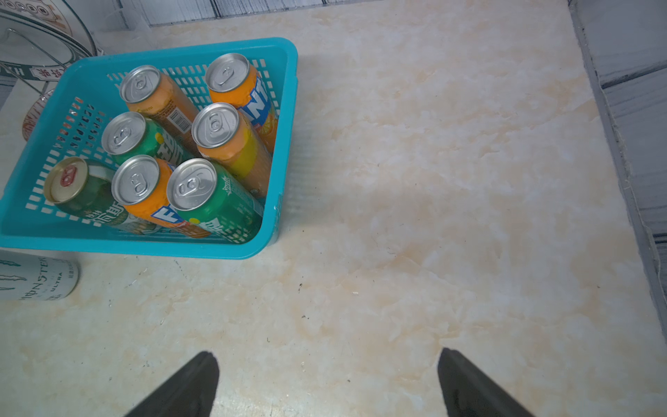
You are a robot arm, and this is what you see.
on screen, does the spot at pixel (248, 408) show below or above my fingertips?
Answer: The spot at pixel (248, 408) appears below the fingertips in the frame.
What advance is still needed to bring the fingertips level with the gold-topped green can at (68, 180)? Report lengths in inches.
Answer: Roughly 7 in.
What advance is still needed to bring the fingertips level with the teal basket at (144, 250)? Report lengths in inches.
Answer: Roughly 5 in.
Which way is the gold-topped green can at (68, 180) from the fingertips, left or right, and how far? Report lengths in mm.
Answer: Probably 293 mm left.
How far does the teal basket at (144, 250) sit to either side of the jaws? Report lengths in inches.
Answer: Maybe 7 in left.
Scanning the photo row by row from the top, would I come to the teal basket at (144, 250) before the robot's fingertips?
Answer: Yes.
